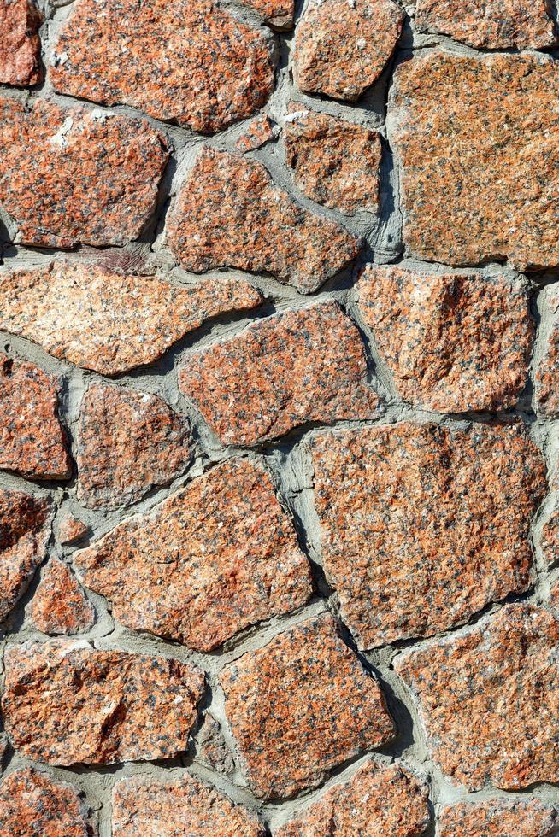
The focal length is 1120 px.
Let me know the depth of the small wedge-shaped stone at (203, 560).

Approximately 47.5 inches.

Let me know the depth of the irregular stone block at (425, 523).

Approximately 47.5 inches.

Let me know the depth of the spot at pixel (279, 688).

Approximately 47.5 inches.

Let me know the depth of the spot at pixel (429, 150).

Approximately 47.5 inches.

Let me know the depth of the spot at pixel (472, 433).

Approximately 47.8 inches.

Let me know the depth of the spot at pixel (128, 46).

Approximately 47.3 inches.

